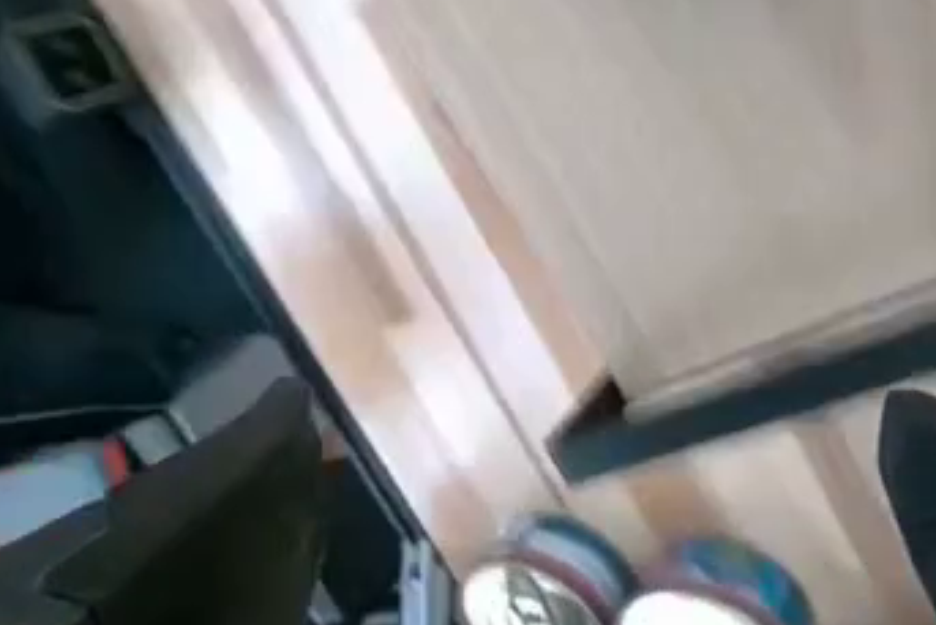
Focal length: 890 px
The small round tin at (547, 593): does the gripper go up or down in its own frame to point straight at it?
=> Down
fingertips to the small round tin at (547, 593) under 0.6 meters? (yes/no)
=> Yes
